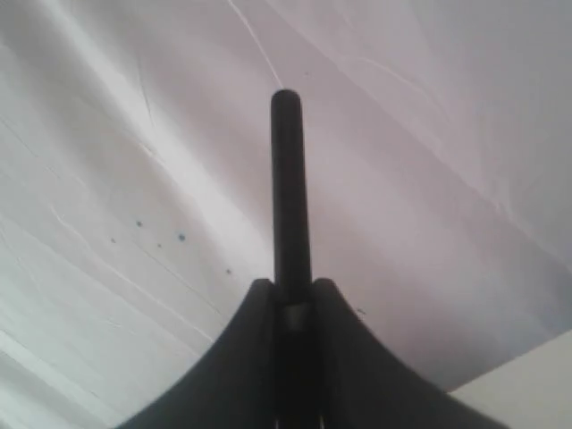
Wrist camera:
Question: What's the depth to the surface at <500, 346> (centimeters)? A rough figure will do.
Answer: 56 centimeters

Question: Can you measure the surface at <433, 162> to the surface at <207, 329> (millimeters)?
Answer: 436 millimeters

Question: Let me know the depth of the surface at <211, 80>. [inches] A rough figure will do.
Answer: 19 inches

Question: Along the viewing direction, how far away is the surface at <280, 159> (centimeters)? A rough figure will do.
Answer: 12 centimeters

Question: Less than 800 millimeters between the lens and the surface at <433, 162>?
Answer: yes

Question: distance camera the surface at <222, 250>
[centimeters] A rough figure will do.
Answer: 61 centimeters

